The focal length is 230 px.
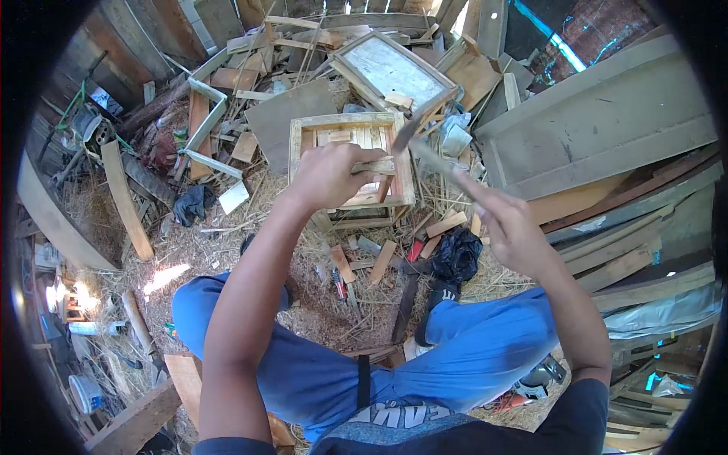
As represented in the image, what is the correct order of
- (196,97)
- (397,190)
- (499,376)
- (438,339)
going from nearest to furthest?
1. (499,376)
2. (397,190)
3. (438,339)
4. (196,97)

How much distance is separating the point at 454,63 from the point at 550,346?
102.4cm

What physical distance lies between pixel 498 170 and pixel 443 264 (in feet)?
1.488

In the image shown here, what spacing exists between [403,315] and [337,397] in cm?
41.6

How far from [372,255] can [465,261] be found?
31.5cm

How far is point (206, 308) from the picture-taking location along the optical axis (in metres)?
0.259

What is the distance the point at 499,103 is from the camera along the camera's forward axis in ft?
2.650

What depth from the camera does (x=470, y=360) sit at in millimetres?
400

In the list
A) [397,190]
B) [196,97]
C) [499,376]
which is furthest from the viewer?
[196,97]

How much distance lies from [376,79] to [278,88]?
0.505m

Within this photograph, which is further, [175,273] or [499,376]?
[175,273]

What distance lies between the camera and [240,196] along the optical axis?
773mm

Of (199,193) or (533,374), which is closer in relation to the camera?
(533,374)

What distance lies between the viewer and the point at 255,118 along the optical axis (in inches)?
25.07

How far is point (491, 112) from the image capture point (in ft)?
2.803

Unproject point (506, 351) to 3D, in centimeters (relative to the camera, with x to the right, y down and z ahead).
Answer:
(26.5, 23.3, 36.6)

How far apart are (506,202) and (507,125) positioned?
71.3 centimetres

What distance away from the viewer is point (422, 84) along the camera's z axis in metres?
0.591

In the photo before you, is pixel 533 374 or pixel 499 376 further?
pixel 533 374

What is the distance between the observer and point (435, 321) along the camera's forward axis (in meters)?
0.676

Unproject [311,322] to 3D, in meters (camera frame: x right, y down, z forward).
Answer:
(-0.209, 0.304, 0.743)

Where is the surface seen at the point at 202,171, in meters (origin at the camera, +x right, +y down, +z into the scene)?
(-0.689, -0.251, 0.734)

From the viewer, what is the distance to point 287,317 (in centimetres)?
72.9
